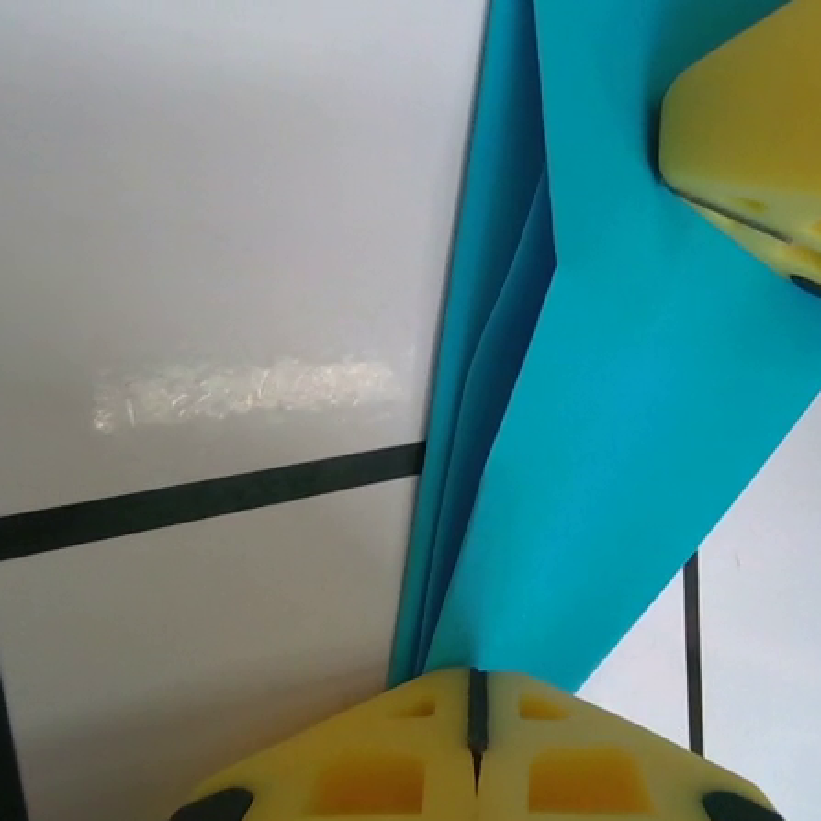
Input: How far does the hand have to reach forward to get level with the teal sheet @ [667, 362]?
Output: 0.036 meters
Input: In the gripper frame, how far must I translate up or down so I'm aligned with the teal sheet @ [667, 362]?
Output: up 0.034 meters
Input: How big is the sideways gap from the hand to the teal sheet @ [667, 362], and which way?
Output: right 0.029 meters
